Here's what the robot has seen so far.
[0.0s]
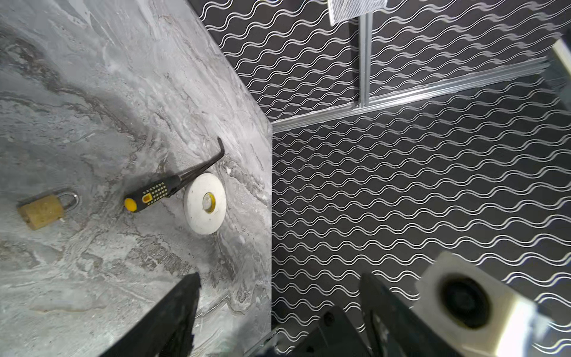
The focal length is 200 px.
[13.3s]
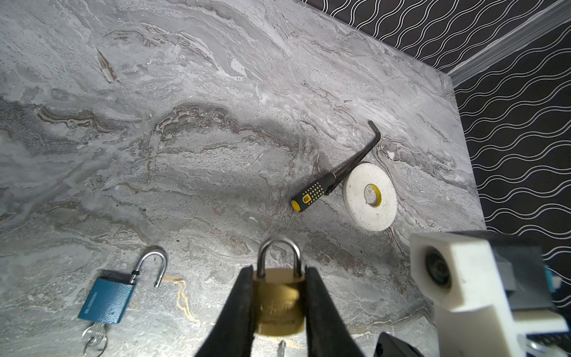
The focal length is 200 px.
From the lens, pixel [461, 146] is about 55 centimeters away.
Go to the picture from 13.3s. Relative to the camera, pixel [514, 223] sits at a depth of 48 centimeters.
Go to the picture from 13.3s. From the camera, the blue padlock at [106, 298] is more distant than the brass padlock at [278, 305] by 13 centimeters.
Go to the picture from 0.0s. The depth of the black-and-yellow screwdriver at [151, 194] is 29 centimeters.
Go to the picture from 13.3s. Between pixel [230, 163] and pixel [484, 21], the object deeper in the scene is pixel [484, 21].
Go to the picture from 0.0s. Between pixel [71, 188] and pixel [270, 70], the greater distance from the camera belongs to pixel [270, 70].
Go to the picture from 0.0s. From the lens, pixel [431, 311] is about 10 centimeters away.
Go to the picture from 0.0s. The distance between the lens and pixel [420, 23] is 54 centimeters.
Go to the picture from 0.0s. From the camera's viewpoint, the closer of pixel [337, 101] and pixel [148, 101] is pixel [148, 101].
